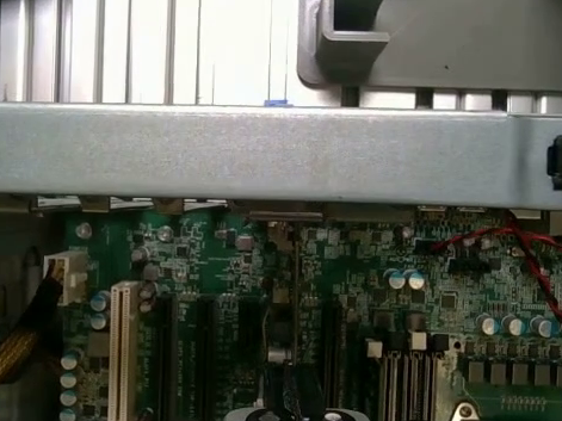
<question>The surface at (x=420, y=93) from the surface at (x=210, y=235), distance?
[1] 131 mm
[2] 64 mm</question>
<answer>1</answer>
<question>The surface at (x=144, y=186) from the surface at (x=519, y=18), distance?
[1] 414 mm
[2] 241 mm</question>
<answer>2</answer>
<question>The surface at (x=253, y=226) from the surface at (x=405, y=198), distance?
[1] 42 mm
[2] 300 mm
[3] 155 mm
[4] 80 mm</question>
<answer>3</answer>
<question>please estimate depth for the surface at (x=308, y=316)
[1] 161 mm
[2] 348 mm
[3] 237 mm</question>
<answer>3</answer>
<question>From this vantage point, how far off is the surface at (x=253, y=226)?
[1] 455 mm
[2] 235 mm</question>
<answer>2</answer>
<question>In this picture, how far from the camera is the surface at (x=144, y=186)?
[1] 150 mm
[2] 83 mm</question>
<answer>2</answer>
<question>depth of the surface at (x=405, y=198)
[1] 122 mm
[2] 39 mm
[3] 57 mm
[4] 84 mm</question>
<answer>4</answer>
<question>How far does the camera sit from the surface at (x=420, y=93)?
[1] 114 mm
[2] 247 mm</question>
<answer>2</answer>
